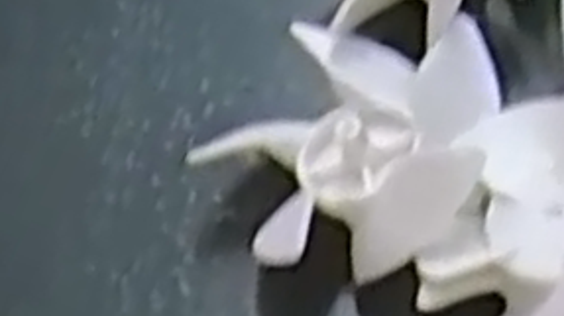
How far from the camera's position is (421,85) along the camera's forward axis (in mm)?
199

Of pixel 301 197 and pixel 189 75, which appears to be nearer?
pixel 301 197

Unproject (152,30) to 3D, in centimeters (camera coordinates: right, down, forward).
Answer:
(-2.1, -2.1, 22.8)

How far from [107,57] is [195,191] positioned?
0.030 meters

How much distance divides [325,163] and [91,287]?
38 mm

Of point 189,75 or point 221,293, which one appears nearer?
point 221,293

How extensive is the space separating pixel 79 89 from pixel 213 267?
0.132 ft

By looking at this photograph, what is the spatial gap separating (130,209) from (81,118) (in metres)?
0.018

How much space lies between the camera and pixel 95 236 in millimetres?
209

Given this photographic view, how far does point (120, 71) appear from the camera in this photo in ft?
0.738

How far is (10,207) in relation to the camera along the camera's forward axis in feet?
0.701

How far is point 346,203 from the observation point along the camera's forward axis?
0.193 metres

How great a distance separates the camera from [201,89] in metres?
0.221

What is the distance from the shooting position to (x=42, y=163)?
0.217 m

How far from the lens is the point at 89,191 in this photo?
8.41 inches

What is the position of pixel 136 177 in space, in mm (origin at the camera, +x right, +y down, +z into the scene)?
(-22, 3, 214)

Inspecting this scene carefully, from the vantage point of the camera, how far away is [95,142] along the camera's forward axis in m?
0.217

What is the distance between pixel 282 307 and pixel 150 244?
0.075 ft

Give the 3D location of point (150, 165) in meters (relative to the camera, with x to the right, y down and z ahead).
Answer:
(-0.020, 0.001, 0.215)
